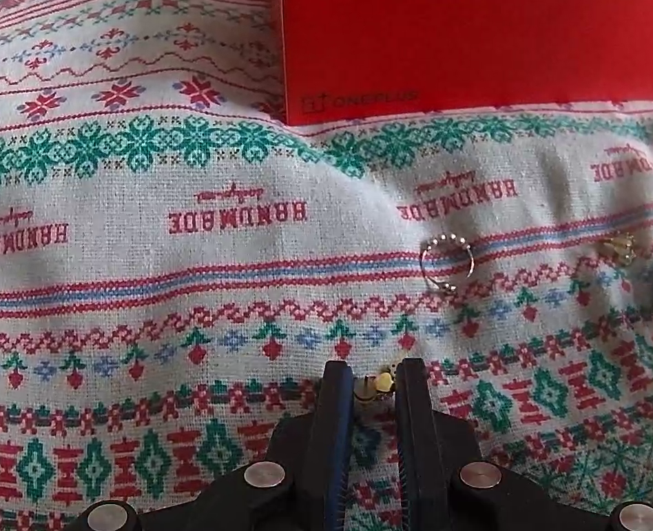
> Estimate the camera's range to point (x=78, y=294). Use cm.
13.3cm
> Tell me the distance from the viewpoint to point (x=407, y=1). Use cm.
13.4cm
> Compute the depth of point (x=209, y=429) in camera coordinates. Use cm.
11.8cm
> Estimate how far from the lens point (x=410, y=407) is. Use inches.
3.8in
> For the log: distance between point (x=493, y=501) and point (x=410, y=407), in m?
0.031m
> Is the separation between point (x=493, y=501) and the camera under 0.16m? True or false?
true
